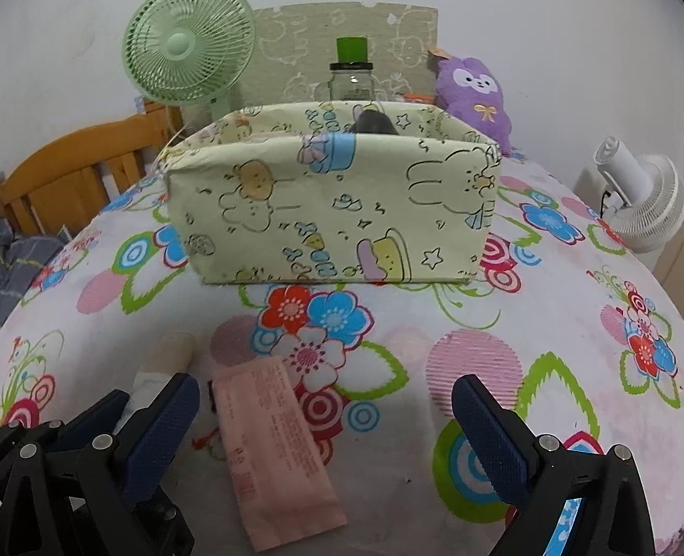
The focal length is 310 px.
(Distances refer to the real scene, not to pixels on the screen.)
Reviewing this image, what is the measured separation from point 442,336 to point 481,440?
0.09 meters

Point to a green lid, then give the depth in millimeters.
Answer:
[352,50], 393 millimeters

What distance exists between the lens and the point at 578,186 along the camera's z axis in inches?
25.29

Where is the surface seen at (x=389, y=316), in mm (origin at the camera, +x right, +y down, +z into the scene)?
(29, 23, 181)

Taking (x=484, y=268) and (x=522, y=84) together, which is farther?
(x=522, y=84)

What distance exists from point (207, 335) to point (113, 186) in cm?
77.5

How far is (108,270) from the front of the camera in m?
0.23

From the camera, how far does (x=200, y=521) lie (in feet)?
0.29

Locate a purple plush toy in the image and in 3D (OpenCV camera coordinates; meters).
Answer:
[474, 93], at (0.241, -0.330, 0.439)

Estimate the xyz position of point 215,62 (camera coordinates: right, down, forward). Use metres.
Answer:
(-0.174, -0.310, 0.330)

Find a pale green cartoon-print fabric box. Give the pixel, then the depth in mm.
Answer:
(333, 207), 164 mm

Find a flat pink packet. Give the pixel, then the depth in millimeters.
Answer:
[273,451], 111 millimeters

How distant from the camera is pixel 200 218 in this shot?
0.16m

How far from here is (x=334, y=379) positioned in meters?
0.15

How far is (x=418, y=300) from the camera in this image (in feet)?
0.62

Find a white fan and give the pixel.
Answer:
[646,202]

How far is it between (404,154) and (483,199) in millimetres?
54

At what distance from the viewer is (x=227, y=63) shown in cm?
34.3

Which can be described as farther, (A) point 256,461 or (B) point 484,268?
(B) point 484,268

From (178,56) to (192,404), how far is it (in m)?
0.45

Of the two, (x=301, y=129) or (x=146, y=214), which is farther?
(x=146, y=214)

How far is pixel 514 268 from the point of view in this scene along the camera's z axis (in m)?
0.22
